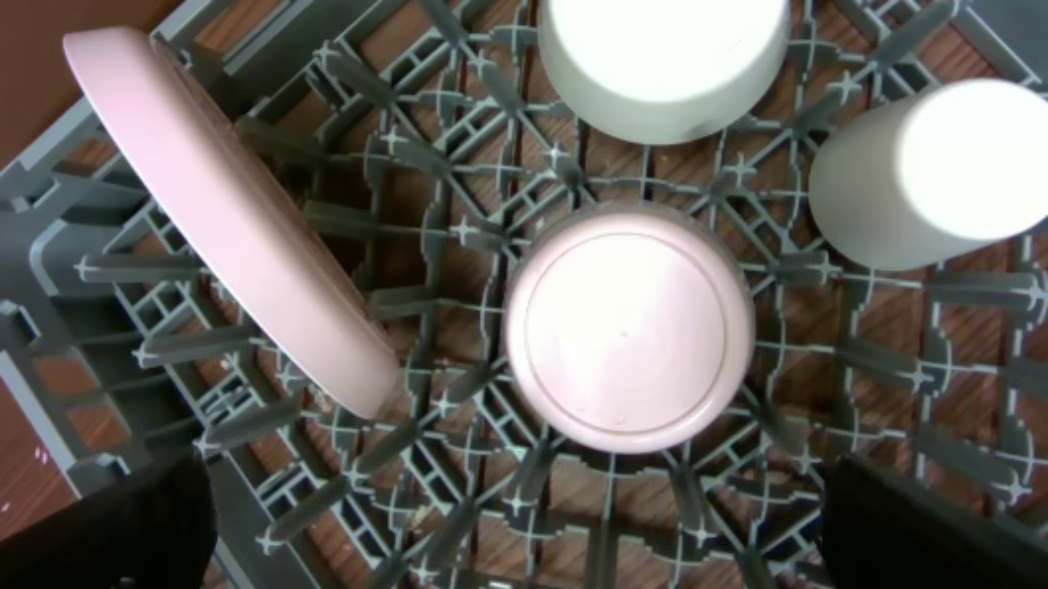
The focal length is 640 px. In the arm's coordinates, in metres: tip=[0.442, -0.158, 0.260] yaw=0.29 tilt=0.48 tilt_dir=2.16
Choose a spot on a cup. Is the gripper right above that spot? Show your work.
Cup: pixel (936, 174)
Where the gripper would land: (580, 349)
Offset right in the image ≈ 0.127 m
Offset up in the image ≈ 0.068 m
Image right, in the arm's axes = (cos(yaw), sin(yaw)) = (cos(0.29), sin(0.29)) = (0.958, 0.286)
Image up, in the arm's axes = (-sin(yaw), cos(yaw)) = (-0.286, 0.958)
Move = offset right · image right + offset up · image up = 0.127 · (0.958, 0.286) + 0.068 · (-0.286, 0.958) = (0.102, 0.101) m
Goal = tip + move = (0.442, -0.158) + (0.102, 0.101) = (0.544, -0.057) m
Length of the move = √(0.102² + 0.101²) = 0.144 m
Lined up (within 0.02 m)? 0.144 ≥ 0.02, so no
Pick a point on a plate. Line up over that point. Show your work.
Plate: pixel (228, 222)
Where the gripper would land: (580, 349)
Offset right in the image ≈ -0.096 m
Offset up in the image ≈ 0.045 m
Image right, in the arm's axes = (cos(yaw), sin(yaw)) = (cos(0.29), sin(0.29)) = (0.958, 0.286)
Image up, in the arm's axes = (-sin(yaw), cos(yaw)) = (-0.286, 0.958)
Move = offset right · image right + offset up · image up = -0.096 · (0.958, 0.286) + 0.045 · (-0.286, 0.958) = (-0.105, 0.016) m
Goal = tip + move = (0.442, -0.158) + (-0.105, 0.016) = (0.337, -0.142) m
Length of the move = √((-0.105)² + 0.016²) = 0.106 m
Already lined up (within 0.02 m)? 0.106 ≥ 0.02, so no
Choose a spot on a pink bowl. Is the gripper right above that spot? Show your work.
Pink bowl: pixel (631, 333)
Where the gripper would land: (580, 349)
Offset right in the image ≈ 0.021 m
Offset up in the image ≈ 0.007 m
Image right, in the arm's axes = (cos(yaw), sin(yaw)) = (cos(0.29), sin(0.29)) = (0.958, 0.286)
Image up, in the arm's axes = (-sin(yaw), cos(yaw)) = (-0.286, 0.958)
Move = offset right · image right + offset up · image up = 0.021 · (0.958, 0.286) + 0.007 · (-0.286, 0.958) = (0.018, 0.013) m
Goal = tip + move = (0.442, -0.158) + (0.018, 0.013) = (0.460, -0.145) m
Length of the move = √(0.018² + 0.013²) = 0.022 m
Lined up (within 0.02 m)? 0.022 ≥ 0.02, so no
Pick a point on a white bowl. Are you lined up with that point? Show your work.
White bowl: pixel (659, 6)
Where the gripper would land: (580, 349)
Offset right in the image ≈ 0.032 m
Offset up in the image ≈ 0.142 m
Image right, in the arm's axes = (cos(yaw), sin(yaw)) = (cos(0.29), sin(0.29)) = (0.958, 0.286)
Image up, in the arm's axes = (-sin(yaw), cos(yaw)) = (-0.286, 0.958)
Move = offset right · image right + offset up · image up = 0.032 · (0.958, 0.286) + 0.142 · (-0.286, 0.958) = (-0.010, 0.145) m
Goal = tip + move = (0.442, -0.158) + (-0.010, 0.145) = (0.432, -0.013) m
Length of the move = √((-0.010)² + 0.145²) = 0.145 m
Lined up (within 0.02 m)? 0.145 ≥ 0.02, so no
